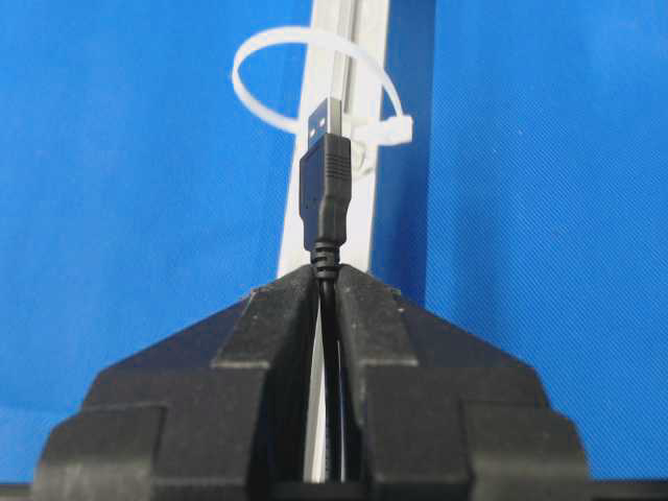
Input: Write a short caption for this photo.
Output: Gripper holding a USB cable
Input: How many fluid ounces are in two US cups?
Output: 16 fluid ounces
Input: what is distance between the spot at pixel (168,108) and the dark plug at (324,187)
Output: As the crow flies, the spot at pixel (168,108) to the dark plug at (324,187) is 5.4 in.
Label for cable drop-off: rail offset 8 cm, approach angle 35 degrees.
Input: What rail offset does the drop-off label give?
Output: The label gives a rail offset of 8 cm.
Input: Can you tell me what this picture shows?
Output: A black gripper holds a black USB cable in front of a white rail with a looped white cable tie, over a blue surface.
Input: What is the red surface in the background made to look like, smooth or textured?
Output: It's blue, not red, and looks textured.
